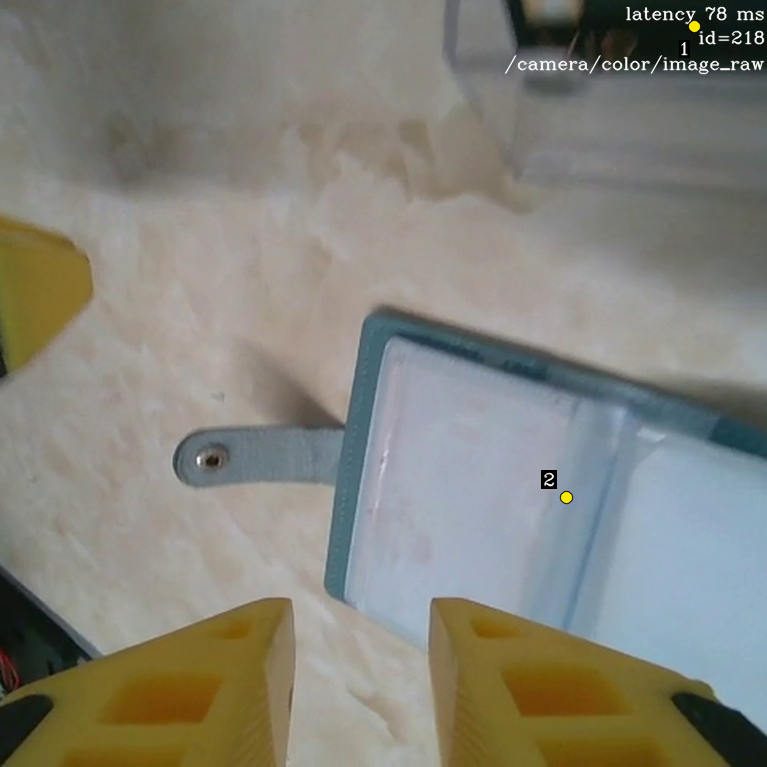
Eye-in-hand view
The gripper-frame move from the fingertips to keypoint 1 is 7.0 cm right, 8.4 cm up and 8.2 cm forward.
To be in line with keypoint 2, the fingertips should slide 5.4 cm right.
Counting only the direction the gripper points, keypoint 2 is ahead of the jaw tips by 6.6 cm.
